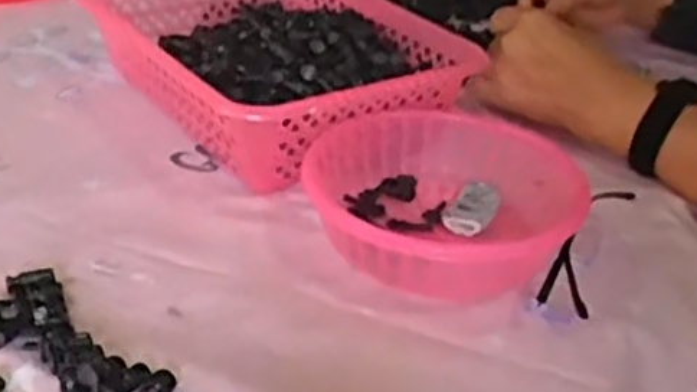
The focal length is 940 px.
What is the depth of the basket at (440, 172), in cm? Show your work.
Edge pixels: (301, 170), (589, 213)
True size ≈ 18.7 cm
Size in pixels = √((589 − 301)² + (213 − 170)²) = 291 px
Depth = focal length × true size / size in pixels = 940 × 18.7 / 291 = 60.4 cm
